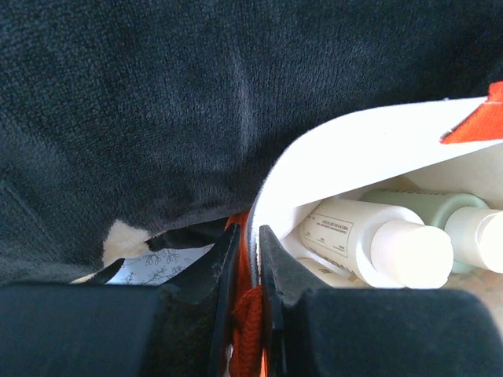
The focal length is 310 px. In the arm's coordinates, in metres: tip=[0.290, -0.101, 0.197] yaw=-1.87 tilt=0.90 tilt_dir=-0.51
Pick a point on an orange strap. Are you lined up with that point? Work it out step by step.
Orange strap: at (482, 126)
Where the gripper would land if it went straight down: (227, 221)
Offset right in the image ≈ 0.098 m
Offset up in the image ≈ 0.048 m
Image right, in the arm's axes = (cos(yaw), sin(yaw)) = (cos(-1.87), sin(-1.87)) = (-0.295, -0.956)
Image up, in the arm's axes = (-sin(yaw), cos(yaw)) = (0.956, -0.295)
Move = offset right * image right + offset up * image up = 0.098 * (-0.295, -0.956) + 0.048 * (0.956, -0.295) = (0.017, -0.108) m
New position = tip + move = (0.290, -0.101) + (0.017, -0.108) = (0.307, -0.209) m
Distance to move = sqrt(0.017^2 + (-0.108)^2) = 0.109 m
Lined up (within 0.02 m)? 0.109 >= 0.02, so no
